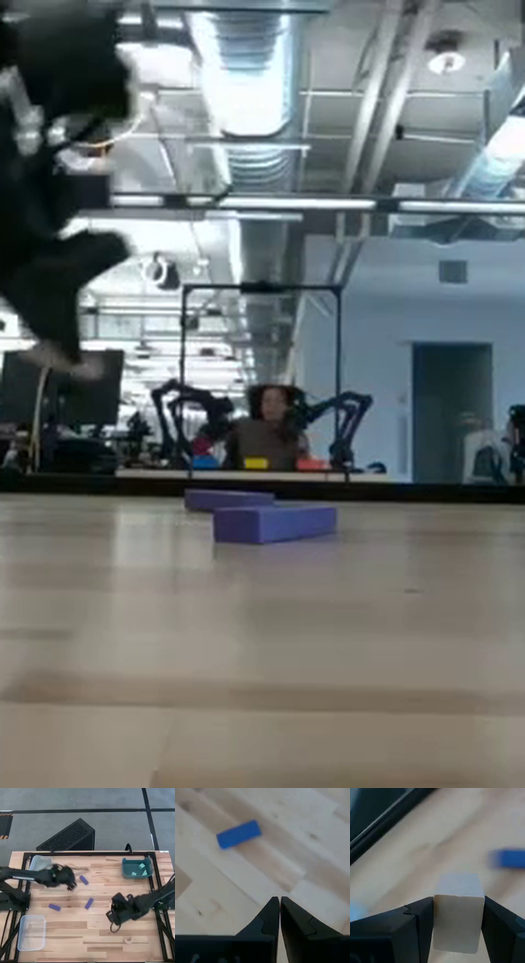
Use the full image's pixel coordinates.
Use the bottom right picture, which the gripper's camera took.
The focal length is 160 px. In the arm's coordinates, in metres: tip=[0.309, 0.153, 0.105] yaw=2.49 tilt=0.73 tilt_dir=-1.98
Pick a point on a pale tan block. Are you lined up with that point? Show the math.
Pale tan block: at (459, 911)
Spot straight below the gripper: (454, 904)
Offset right in the picture ≈ 0.004 m
Offset up in the picture ≈ -0.007 m
Picture right, in the arm's axes = (cos(yaw), sin(yaw)) = (cos(2.49), sin(2.49)) = (-0.795, 0.606)
Picture up, in the arm's axes = (-sin(yaw), cos(yaw)) = (-0.606, -0.795)
Move = offset right × picture right + offset up × picture up = 0.004 × (-0.795, 0.606) + (-0.007) × (-0.606, -0.795) = (0.001, 0.008) m
New position = tip + move = (0.309, 0.153) + (0.001, 0.008) = (0.310, 0.161) m
Distance to move = √(0.001² + 0.008²) = 0.008 m
Lined up (within 0.02 m)? 0.008 < 0.02, so yes
